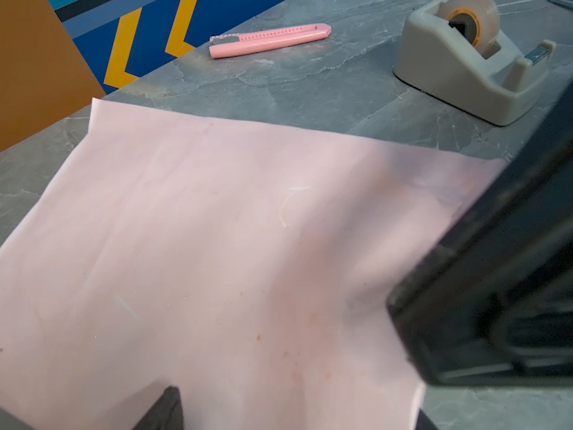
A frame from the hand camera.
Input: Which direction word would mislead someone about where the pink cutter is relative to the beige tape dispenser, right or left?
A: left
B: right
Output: B
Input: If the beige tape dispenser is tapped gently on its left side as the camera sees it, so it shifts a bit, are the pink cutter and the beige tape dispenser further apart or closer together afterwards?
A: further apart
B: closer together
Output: A
